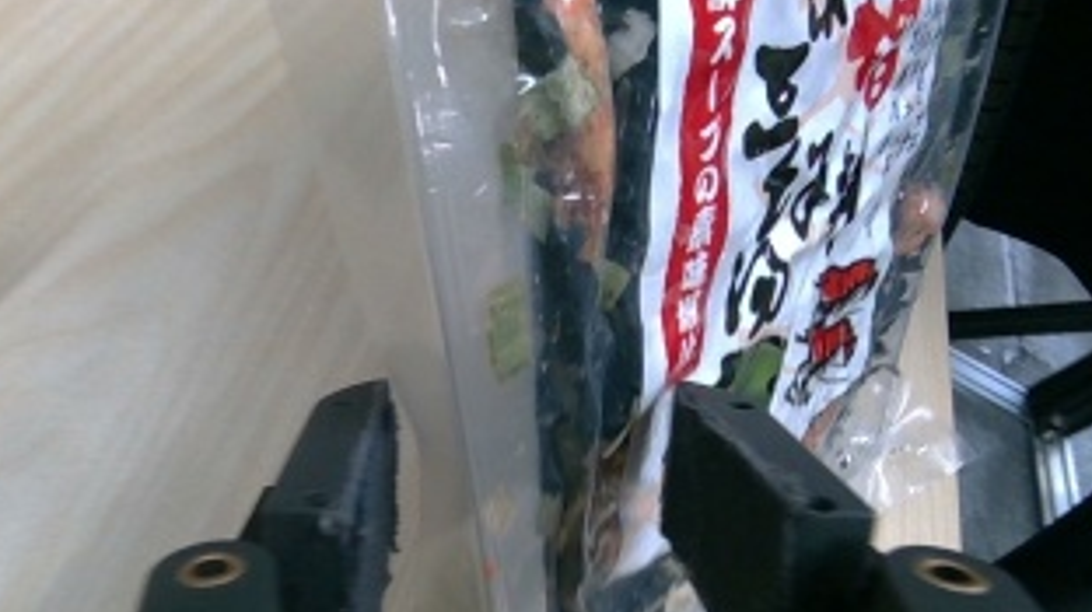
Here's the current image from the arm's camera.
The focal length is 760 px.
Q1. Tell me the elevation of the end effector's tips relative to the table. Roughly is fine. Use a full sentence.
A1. The tool tip's height over the table is 69 mm.

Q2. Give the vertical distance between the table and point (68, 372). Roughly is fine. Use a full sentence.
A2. Measured up from the table, point (68, 372) is at 0 mm.

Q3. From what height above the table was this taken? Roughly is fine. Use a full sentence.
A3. The lens's height over the table is 162 mm.

